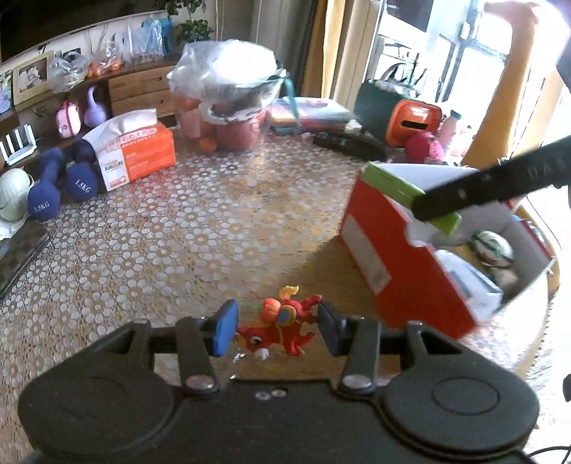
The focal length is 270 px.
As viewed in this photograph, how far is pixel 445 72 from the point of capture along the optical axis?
1.867 m

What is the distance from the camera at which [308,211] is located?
1.260 feet

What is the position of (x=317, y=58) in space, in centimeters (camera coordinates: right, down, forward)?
(21.2, -104.1, 121.9)

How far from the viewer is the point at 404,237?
0.760 feet

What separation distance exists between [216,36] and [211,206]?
5.117ft

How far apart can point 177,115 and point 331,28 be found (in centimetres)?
126.6

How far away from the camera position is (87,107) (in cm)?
108.1

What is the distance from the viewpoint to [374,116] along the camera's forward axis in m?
0.538

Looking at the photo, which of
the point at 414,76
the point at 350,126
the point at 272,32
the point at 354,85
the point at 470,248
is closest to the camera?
the point at 470,248

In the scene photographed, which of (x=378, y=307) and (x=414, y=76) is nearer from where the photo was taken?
(x=378, y=307)

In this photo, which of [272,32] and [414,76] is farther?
[414,76]

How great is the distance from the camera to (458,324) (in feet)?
0.575

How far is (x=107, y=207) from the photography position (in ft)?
1.122

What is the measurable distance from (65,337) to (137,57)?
1606mm

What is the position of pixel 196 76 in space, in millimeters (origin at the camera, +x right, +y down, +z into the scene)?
(-128, -257, 335)

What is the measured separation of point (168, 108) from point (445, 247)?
1576 mm

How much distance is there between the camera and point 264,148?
49.6 cm

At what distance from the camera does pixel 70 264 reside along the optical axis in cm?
26.7

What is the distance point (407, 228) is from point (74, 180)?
17.65 inches

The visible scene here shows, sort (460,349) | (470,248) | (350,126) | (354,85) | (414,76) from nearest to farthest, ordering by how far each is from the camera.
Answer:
(460,349), (470,248), (350,126), (354,85), (414,76)

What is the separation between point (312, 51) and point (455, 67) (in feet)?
6.234

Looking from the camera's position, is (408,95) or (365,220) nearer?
(365,220)

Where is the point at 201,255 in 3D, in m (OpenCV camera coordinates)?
(-0.093, 0.014, 0.308)
